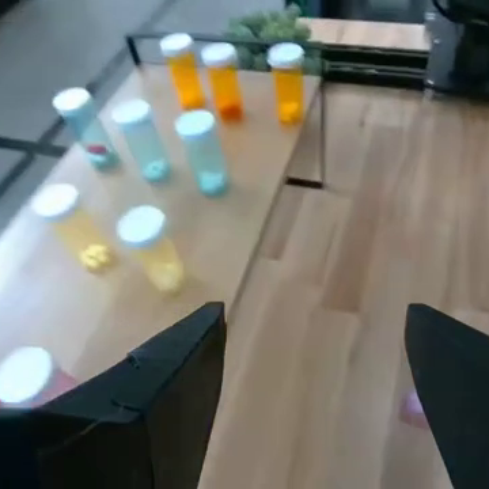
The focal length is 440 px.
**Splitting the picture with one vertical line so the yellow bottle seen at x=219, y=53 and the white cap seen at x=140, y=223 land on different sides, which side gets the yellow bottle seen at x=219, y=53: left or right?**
Right.

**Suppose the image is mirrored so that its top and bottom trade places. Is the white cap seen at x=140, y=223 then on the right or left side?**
Left.

